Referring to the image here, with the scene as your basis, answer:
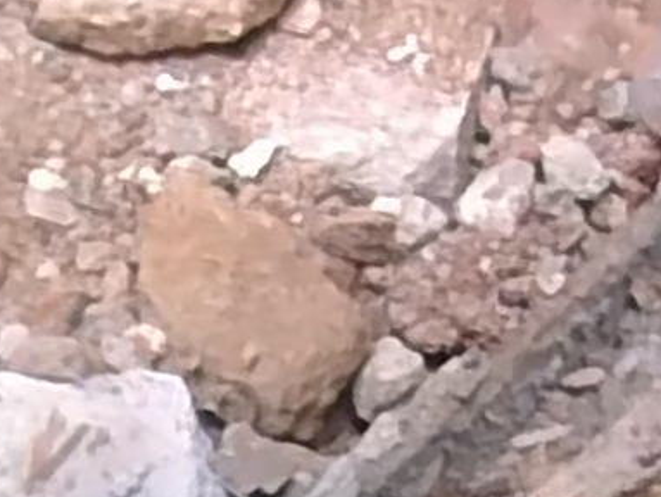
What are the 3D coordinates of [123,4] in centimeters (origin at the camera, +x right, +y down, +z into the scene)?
(-11.5, -13.5, 70.0)

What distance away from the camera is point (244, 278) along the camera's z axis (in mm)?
618

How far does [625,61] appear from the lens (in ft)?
2.485

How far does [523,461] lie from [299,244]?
167 millimetres

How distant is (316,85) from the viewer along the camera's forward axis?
0.712m

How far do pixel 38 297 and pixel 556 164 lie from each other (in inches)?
11.53

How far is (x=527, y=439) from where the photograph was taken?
664 mm

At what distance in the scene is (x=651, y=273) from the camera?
2.301 ft

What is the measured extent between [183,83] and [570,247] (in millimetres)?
235

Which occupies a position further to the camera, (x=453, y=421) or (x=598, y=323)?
(x=598, y=323)

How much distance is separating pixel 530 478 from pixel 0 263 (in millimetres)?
297

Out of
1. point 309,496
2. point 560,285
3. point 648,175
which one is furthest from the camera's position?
point 648,175

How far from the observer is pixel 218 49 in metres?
0.723

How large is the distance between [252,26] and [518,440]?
27.7 centimetres

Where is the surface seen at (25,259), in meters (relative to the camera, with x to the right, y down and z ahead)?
(-0.157, 0.006, 0.647)

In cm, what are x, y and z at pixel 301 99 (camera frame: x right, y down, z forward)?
(-1.6, -8.4, 70.3)

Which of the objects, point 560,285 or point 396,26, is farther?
point 396,26

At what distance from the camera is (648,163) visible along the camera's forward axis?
72.8 centimetres

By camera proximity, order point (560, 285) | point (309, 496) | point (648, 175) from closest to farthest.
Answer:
point (309, 496) < point (560, 285) < point (648, 175)

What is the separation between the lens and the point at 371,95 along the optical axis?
27.64 inches

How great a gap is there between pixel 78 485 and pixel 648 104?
0.399 meters

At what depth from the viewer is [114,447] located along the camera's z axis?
21.02 inches
